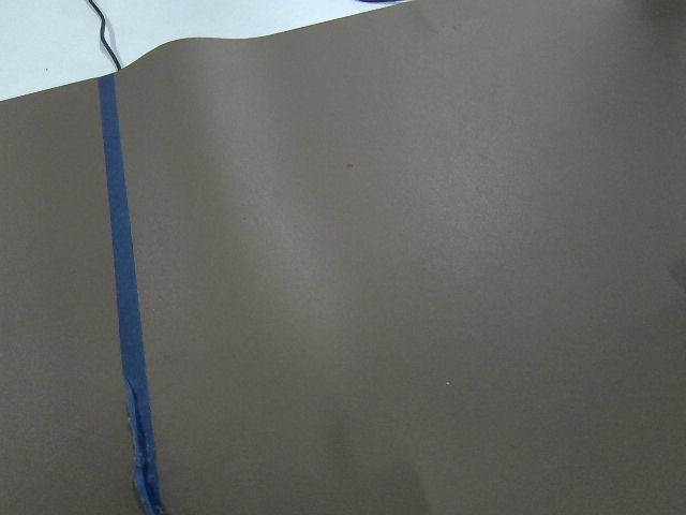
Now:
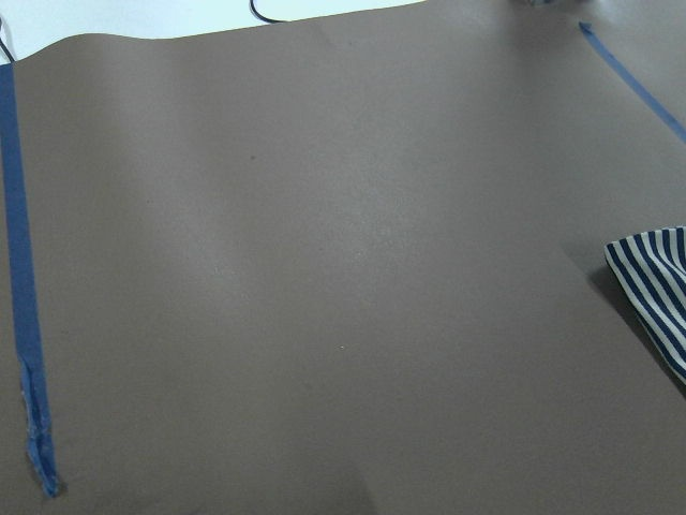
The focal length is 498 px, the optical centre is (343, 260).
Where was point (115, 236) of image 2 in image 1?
[212, 255]
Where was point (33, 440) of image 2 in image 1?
[139, 468]
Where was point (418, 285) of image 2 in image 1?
[534, 313]
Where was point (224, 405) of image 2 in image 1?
[322, 441]
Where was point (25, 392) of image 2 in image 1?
[131, 417]
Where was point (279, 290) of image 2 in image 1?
[378, 315]
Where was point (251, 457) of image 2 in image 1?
[350, 502]
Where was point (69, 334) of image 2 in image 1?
[170, 358]
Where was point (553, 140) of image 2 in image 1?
out of view
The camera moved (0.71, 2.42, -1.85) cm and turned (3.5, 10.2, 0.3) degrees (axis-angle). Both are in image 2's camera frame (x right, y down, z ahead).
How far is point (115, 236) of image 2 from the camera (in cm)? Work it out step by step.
Match in image 1: (212, 255)
Lens distortion: small
Without the rotation = (212, 255) rotated by (-3.5, -10.2, -0.3) degrees = (111, 287)
Disparity in y = 287 - 236 = 51 px
Pixels from centre = 287 - 260 = 27 px
Depth = (focal length * move down - pixels from centre * move ahead) / disparity = (498 * 2.42 - 27 * (-1.85)) / 51 = (1205.16 - (-49.95)) / 51 = 1255.11 / 51 = 24.6 cm
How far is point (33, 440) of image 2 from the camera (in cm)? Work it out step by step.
Match in image 1: (139, 468)
Lens distortion: small
Without the rotation = (139, 468) rotated by (-3.5, -10.2, -0.3) degrees = (19, 529)
Disparity in y = 529 - 440 = 89 px
Pixels from centre = 529 - 260 = 269 px
Depth = (focal length * move down - pixels from centre * move ahead) / disparity = (498 * 2.42 - 269 * (-1.85)) / 89 = (1205.16 - (-497.65)) / 89 = 1702.81 / 89 = 19.1 cm
